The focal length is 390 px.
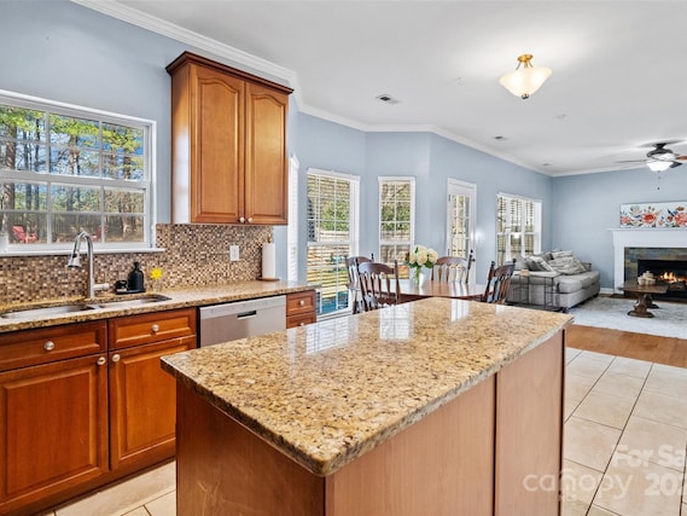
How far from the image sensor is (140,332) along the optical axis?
2052 mm

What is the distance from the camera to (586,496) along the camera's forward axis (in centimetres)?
194

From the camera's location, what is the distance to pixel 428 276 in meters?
5.25

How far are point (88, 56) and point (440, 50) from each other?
2.53m

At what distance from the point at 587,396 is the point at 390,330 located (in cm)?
257

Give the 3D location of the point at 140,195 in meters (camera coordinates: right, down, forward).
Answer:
(-1.43, -0.44, 2.75)

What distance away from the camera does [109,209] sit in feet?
8.62

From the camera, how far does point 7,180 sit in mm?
2245

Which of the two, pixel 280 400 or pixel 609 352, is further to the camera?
pixel 609 352

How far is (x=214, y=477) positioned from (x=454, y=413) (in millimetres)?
614

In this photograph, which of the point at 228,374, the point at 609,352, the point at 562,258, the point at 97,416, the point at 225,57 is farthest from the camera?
the point at 562,258

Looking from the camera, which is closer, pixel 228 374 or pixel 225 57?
pixel 228 374

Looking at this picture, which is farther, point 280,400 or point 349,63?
point 349,63

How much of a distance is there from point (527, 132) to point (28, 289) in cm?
590

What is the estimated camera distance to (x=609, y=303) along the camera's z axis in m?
7.09

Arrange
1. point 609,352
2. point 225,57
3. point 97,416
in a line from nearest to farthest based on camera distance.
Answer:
point 97,416 < point 225,57 < point 609,352

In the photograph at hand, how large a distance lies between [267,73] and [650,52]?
3245 millimetres

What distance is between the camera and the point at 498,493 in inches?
46.0

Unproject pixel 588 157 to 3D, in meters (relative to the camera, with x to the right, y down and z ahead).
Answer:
(4.64, -1.89, 7.22)

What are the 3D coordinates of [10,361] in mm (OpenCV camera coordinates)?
(-1435, 448, 1691)

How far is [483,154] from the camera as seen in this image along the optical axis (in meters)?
6.43

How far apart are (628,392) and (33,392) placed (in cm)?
401

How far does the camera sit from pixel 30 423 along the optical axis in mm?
1752
